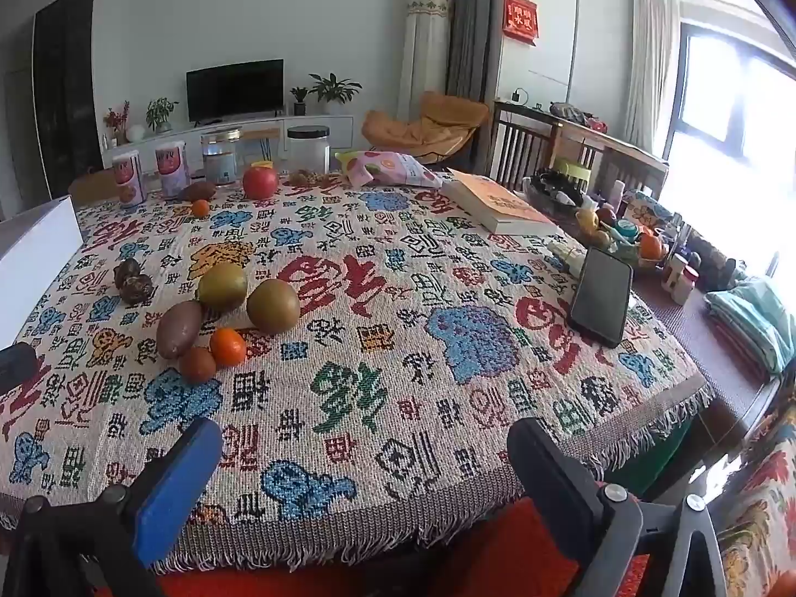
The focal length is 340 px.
If a radar at the camera scanned the scene, which of the brownish fruit at <273, 305> or the red apple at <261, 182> would give the shorter echo delay?
Answer: the brownish fruit
If the two objects were slid sideways until they lined up along the camera's line of sight, which would be blocked from view, the red apple or the brownish fruit at <273, 305>?
Answer: the red apple
Scrolling through this picture from its lower end, which of the brownish fruit at <273, 305> or the red apple do you come across first?
Answer: the brownish fruit
